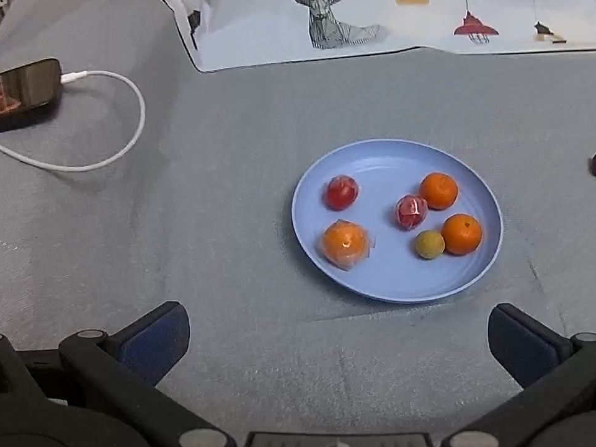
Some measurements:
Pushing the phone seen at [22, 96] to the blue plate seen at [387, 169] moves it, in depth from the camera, farther
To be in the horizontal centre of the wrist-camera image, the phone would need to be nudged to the right.
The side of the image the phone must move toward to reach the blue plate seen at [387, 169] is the right.
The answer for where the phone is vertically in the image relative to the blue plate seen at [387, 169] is up.
